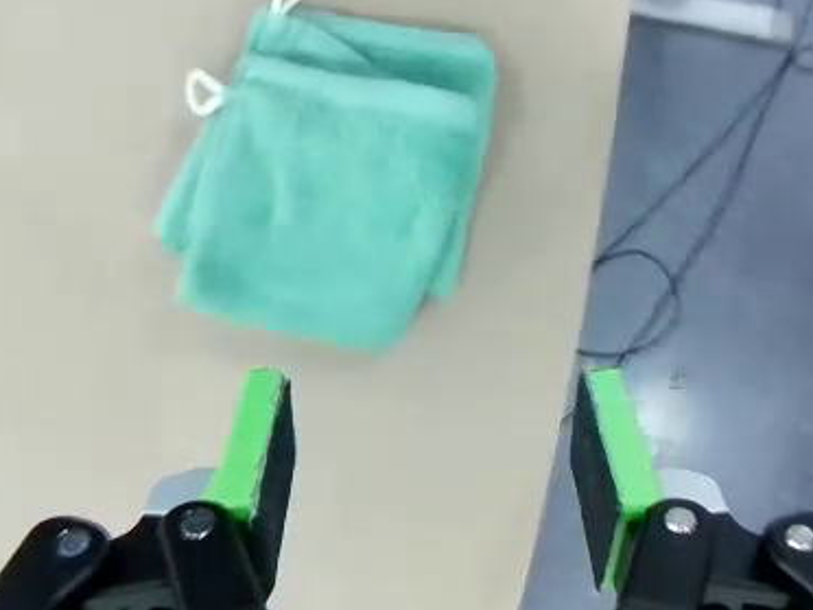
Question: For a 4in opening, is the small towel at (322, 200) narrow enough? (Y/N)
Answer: N.

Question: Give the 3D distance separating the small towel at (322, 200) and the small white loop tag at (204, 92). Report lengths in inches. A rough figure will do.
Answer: approx 5in

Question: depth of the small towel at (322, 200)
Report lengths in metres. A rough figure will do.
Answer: Estimated at 0.52m.

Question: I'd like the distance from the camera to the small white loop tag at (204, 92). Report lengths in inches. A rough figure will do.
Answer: 22in, roughly.

